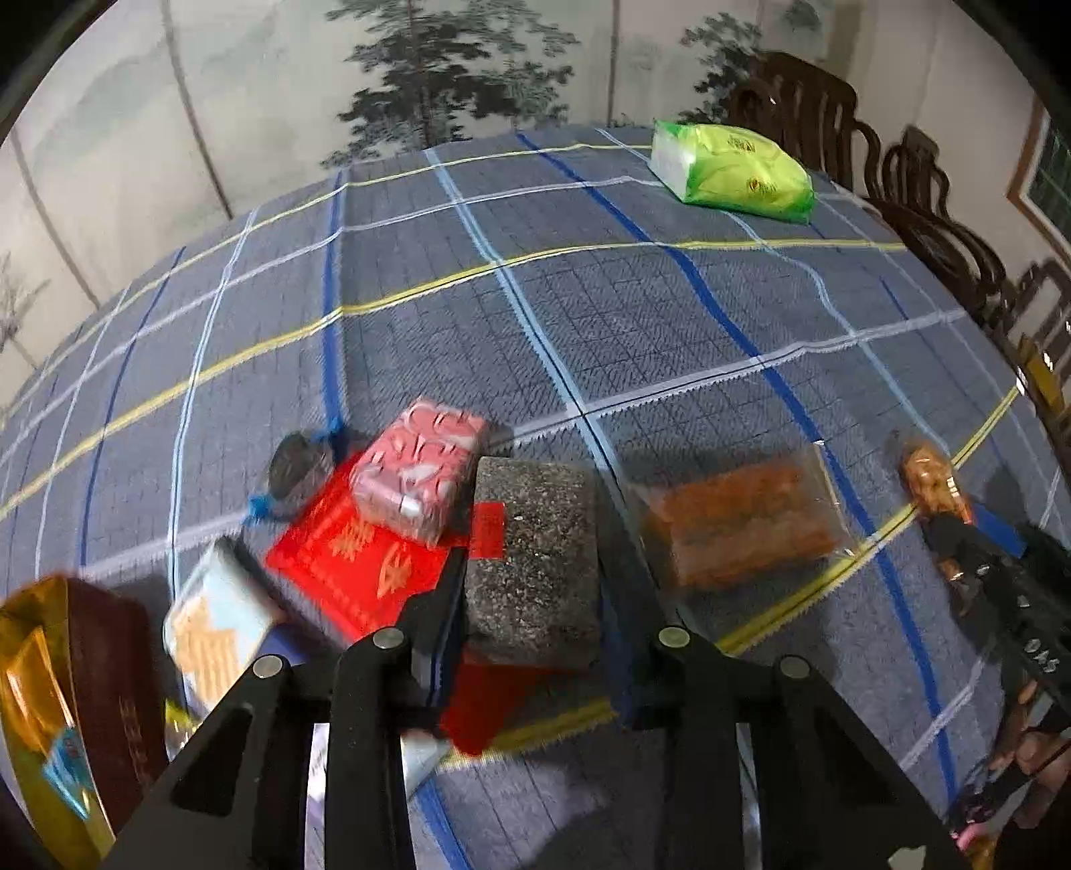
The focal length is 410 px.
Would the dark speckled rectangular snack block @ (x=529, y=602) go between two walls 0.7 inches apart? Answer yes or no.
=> No.
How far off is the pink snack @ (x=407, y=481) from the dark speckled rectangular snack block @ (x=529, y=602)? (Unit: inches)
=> 2.1 inches.
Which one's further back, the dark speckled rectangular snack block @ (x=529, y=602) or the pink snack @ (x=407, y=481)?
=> The pink snack.
